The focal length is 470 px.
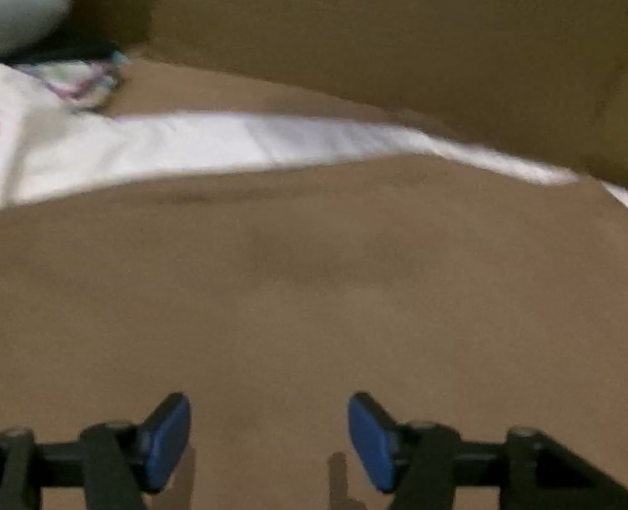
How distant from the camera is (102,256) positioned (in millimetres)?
235

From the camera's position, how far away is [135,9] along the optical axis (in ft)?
1.51

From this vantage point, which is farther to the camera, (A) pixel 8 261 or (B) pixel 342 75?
(B) pixel 342 75

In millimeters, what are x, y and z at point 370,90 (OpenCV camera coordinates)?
(63, -177, 478)

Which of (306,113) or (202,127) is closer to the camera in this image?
(202,127)

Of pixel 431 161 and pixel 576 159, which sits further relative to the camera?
pixel 576 159

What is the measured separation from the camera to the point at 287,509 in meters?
0.17

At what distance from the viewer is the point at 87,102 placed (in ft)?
1.26

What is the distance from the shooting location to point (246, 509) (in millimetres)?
169

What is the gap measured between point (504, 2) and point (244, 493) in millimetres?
454

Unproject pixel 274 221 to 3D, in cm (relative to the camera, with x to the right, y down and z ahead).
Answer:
(-2.4, -2.1, 28.0)

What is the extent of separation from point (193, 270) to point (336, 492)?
0.448 ft

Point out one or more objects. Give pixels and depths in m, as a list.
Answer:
- brown cardboard wall (399,7): 0.410 m
- small patterned cloth (84,80): 0.377 m
- brown garment (260,290): 0.247 m

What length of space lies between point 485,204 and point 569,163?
22.5cm

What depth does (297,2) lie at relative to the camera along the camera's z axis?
1.415 ft

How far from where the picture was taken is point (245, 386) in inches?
8.20

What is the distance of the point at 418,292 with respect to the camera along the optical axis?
0.868 feet

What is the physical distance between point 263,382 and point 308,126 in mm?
233
